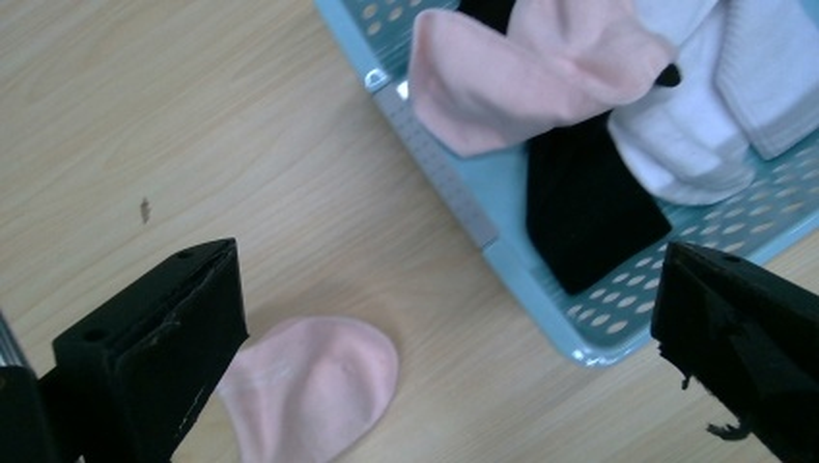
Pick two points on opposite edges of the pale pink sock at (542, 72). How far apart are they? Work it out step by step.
Physical size ~ 12.8 cm
Edge pixels: (411, 86), (670, 59)
Apparent size = sqrt((670 - 411)**2 + (86 - 59)**2) = 260 px
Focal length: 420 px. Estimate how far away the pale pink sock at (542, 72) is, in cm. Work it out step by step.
Depth = focal length * physical size / apparent size = 420 * 12.8 / 260 = 20.7 cm
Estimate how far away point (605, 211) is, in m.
0.24
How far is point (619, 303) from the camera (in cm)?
19.6
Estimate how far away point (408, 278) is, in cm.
25.4
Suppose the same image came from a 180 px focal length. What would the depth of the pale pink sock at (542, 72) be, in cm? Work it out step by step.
Depth = focal length * physical size / apparent size = 180 * 12.8 / 260 = 8.9 cm
